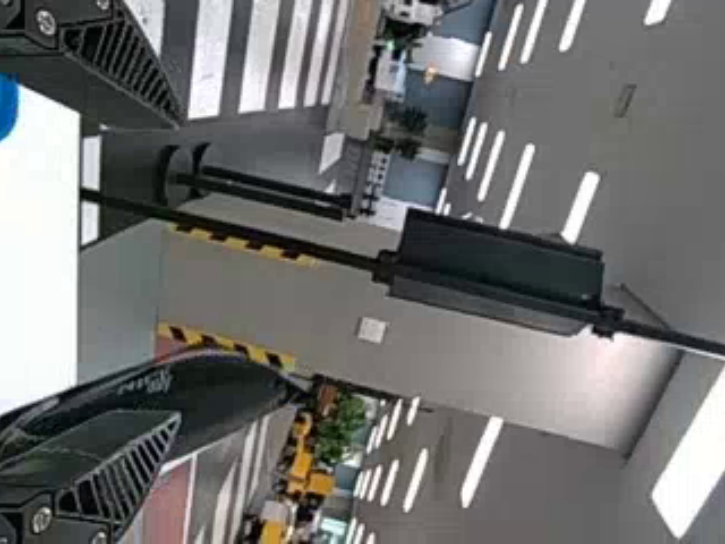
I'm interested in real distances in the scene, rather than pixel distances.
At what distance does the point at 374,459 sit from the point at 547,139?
6766 mm

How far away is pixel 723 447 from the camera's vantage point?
6.656 ft

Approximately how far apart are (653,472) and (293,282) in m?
2.038

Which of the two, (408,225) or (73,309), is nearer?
(73,309)

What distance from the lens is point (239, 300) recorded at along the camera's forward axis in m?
2.555

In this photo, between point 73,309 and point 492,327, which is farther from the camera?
point 492,327

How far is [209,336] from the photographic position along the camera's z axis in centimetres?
264.6

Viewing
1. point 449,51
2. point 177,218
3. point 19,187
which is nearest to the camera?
point 19,187

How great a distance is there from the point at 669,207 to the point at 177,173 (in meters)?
2.745

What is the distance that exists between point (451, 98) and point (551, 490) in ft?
28.084

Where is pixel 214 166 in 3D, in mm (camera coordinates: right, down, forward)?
(-825, -587, 2715)

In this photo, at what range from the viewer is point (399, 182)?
430.35 inches

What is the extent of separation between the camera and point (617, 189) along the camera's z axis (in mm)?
3570

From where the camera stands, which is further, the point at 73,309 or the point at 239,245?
the point at 239,245

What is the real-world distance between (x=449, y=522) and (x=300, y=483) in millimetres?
3669

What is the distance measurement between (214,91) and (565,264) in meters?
2.021

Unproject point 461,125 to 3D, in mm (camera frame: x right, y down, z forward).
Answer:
(2092, -3116, 10409)

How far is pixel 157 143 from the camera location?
2.197m

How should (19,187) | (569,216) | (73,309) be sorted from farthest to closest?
(569,216) → (73,309) → (19,187)

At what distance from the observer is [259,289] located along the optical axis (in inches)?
99.40

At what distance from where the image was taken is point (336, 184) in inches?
335.27

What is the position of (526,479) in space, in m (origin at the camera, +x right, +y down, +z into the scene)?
(1.303, 1.649, 3.887)

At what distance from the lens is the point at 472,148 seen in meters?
10.036
